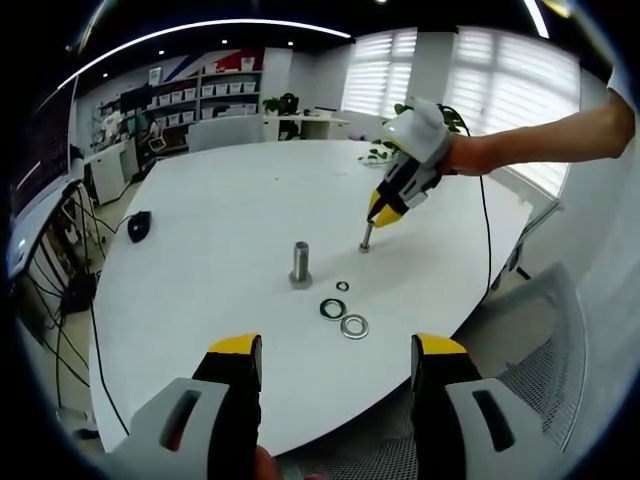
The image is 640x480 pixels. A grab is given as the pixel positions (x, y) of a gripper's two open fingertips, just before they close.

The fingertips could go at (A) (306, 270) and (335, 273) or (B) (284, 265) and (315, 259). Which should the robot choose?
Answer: B

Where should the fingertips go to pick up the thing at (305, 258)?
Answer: [[286, 262], [315, 264]]

